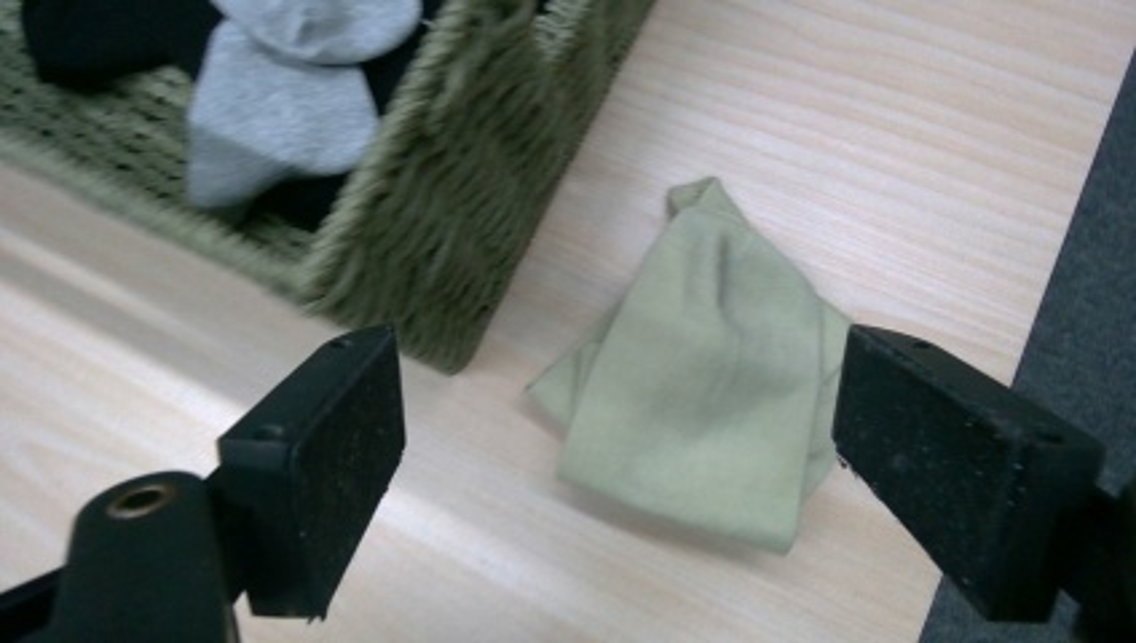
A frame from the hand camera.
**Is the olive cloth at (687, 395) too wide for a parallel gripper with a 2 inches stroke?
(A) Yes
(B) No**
A

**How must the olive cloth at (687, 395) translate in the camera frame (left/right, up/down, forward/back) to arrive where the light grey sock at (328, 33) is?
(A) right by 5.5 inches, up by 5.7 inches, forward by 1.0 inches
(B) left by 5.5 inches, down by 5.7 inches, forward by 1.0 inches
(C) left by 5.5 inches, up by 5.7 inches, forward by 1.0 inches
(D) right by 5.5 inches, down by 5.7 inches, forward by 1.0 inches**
C

